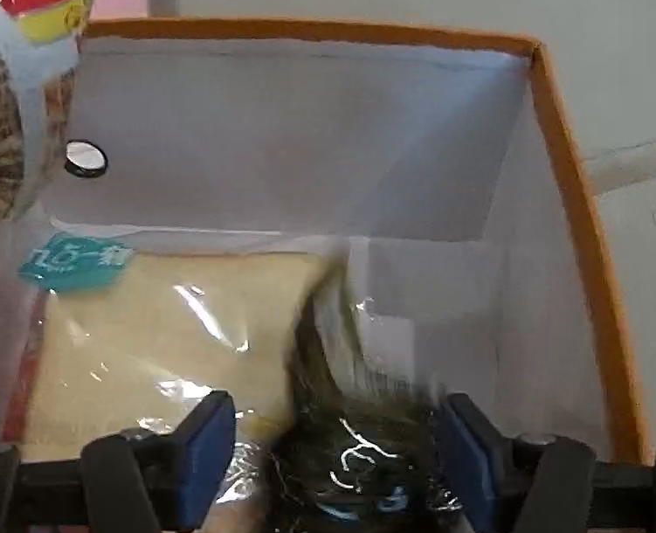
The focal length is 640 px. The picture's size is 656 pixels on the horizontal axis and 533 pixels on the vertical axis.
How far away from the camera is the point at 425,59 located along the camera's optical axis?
22.4 cm

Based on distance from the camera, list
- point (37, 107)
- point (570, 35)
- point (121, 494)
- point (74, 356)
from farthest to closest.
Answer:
point (570, 35) > point (74, 356) > point (37, 107) > point (121, 494)

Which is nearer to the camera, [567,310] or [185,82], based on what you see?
[567,310]

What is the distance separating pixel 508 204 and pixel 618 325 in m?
0.108

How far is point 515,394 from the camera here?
0.732ft

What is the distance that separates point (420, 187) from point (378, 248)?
4.0 centimetres

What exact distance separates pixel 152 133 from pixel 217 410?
0.566 ft

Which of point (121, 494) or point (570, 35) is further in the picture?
point (570, 35)

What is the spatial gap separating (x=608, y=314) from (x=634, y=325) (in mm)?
140

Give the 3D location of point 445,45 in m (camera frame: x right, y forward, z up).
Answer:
(0.041, 0.219, 0.077)

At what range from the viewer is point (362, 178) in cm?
27.5

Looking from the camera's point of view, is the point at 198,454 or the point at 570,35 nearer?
the point at 198,454

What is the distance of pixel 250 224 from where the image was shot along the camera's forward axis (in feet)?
0.987

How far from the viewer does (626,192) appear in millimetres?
321

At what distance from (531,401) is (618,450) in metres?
0.067

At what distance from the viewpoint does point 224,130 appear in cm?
25.7

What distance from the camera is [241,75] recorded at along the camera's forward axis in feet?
0.770

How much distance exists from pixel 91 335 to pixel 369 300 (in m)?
0.123

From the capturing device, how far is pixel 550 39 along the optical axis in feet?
1.320

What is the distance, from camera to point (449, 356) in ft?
0.875

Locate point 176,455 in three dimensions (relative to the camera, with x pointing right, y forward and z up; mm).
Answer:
(-23, 96, -29)

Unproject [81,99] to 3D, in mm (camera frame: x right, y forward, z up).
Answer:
(-99, 244, 67)

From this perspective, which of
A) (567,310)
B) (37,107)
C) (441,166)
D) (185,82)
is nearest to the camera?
(37,107)
